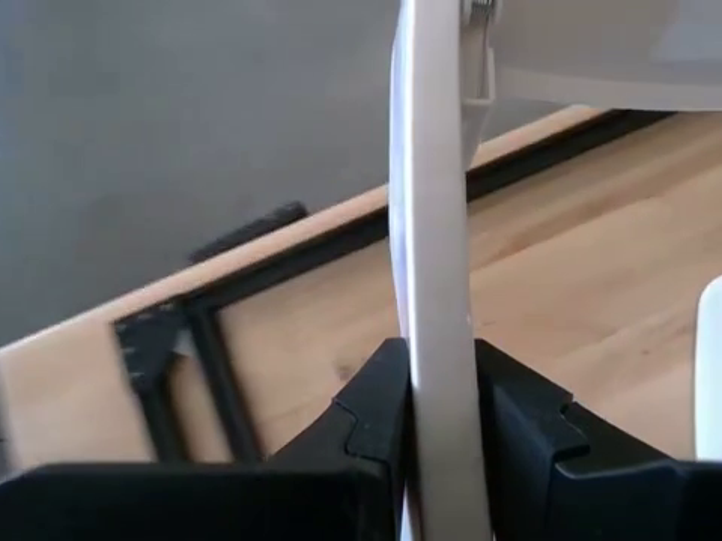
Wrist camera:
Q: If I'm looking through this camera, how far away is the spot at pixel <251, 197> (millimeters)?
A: 1317
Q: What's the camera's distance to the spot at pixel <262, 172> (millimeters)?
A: 1329
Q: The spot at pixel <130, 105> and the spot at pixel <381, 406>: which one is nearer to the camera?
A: spot at pixel <381, 406>
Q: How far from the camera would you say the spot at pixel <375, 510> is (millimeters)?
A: 47
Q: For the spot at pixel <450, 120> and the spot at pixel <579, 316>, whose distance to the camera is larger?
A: spot at pixel <579, 316>
